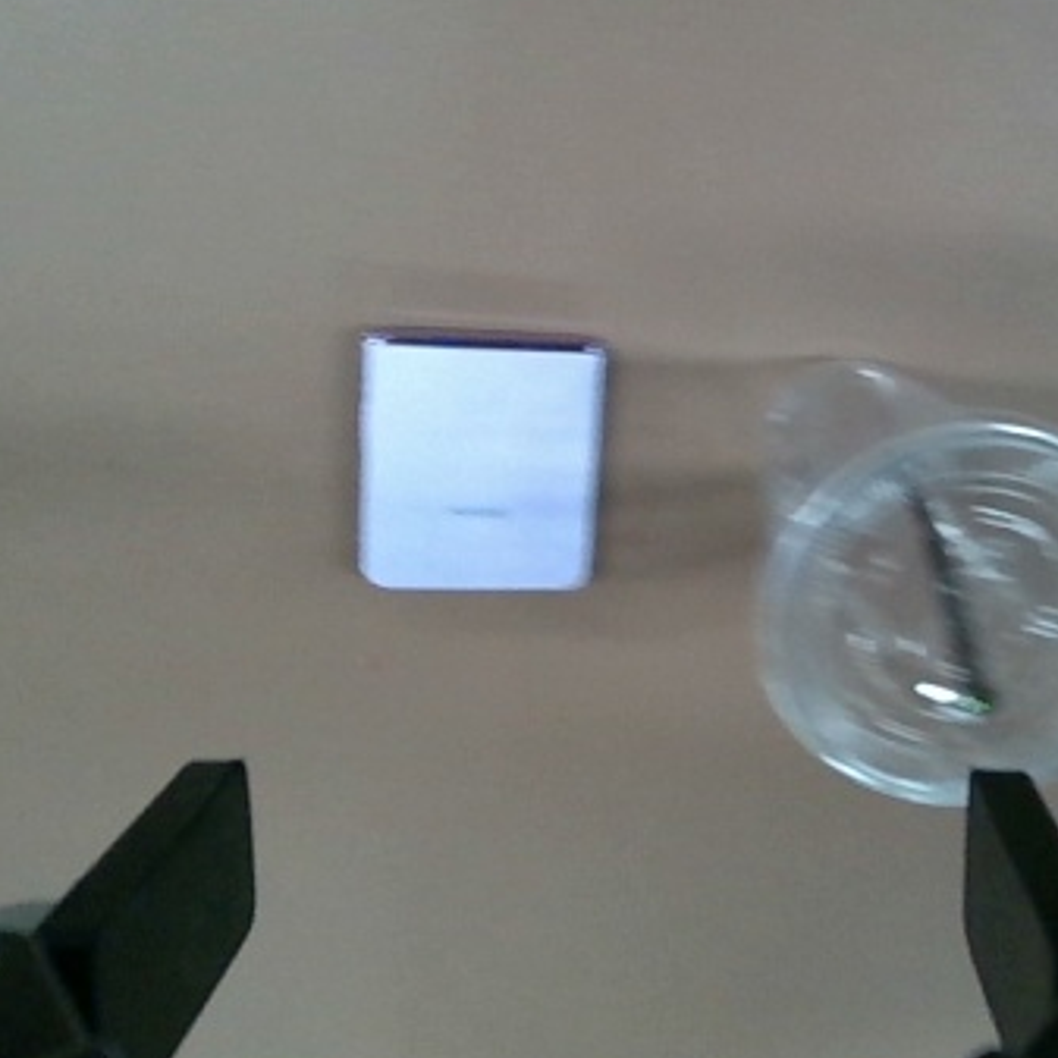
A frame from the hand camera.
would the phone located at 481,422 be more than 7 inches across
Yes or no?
no

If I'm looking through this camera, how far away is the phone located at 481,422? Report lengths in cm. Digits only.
40.1

